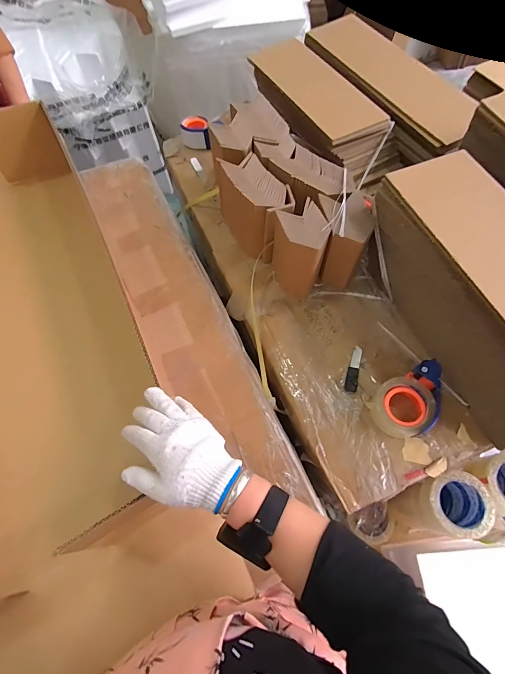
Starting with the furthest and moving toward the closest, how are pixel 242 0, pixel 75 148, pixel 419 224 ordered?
1. pixel 75 148
2. pixel 242 0
3. pixel 419 224

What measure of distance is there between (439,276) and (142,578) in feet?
2.30

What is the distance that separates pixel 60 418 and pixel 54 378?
0.08m

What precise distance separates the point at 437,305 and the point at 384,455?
29.9cm

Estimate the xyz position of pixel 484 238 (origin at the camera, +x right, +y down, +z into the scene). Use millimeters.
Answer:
(407, -173, 599)

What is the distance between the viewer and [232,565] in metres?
0.54

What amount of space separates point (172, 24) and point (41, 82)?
0.59 metres

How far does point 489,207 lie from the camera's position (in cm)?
58.9

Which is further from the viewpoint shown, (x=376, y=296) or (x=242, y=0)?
(x=242, y=0)

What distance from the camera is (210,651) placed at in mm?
241

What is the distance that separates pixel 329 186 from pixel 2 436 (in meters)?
0.82

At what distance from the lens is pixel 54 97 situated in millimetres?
1455

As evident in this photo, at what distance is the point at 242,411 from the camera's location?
627mm

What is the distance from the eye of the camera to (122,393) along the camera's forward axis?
725 millimetres

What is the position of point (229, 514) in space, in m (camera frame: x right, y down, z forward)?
(-0.025, 0.193, 0.372)

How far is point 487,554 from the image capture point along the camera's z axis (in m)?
0.57

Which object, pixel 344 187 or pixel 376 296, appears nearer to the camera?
pixel 344 187

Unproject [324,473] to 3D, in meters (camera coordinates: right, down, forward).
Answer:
(0.136, 0.258, 0.645)

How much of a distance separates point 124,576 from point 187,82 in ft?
6.15

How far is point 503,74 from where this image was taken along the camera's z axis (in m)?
1.33

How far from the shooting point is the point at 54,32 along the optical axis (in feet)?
5.13

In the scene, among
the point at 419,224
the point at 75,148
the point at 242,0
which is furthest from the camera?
the point at 75,148

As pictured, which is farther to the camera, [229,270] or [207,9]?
[207,9]
